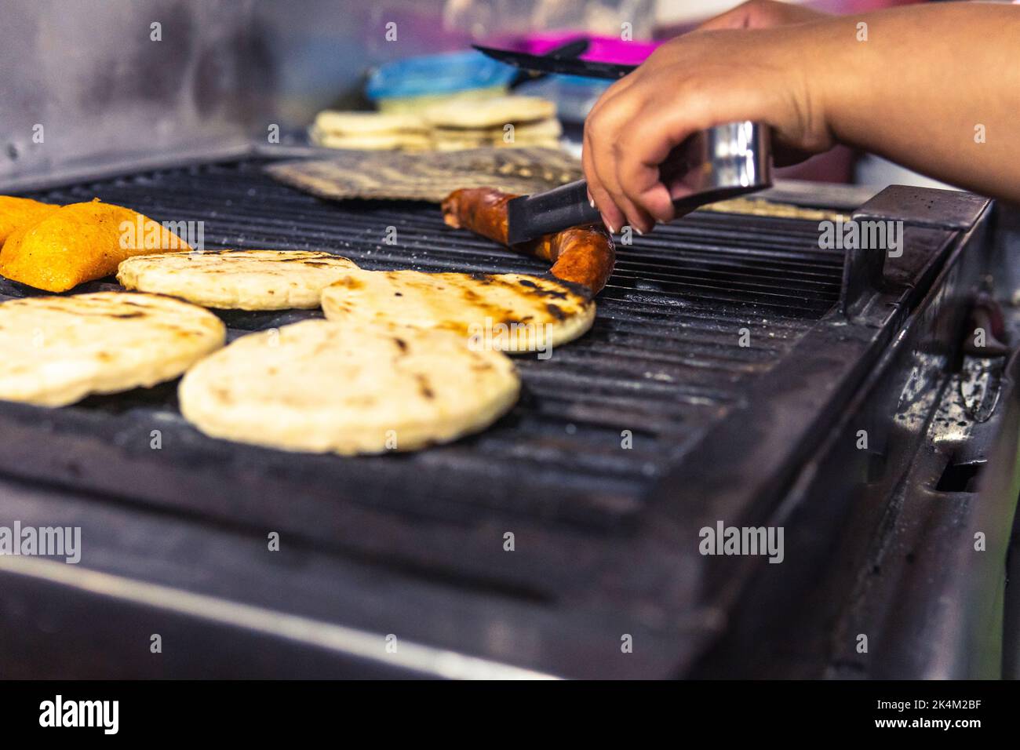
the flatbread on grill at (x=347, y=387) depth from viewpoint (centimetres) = 56
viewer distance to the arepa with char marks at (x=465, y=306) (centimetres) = 67
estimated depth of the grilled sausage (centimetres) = 79
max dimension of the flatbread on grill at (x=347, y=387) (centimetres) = 13
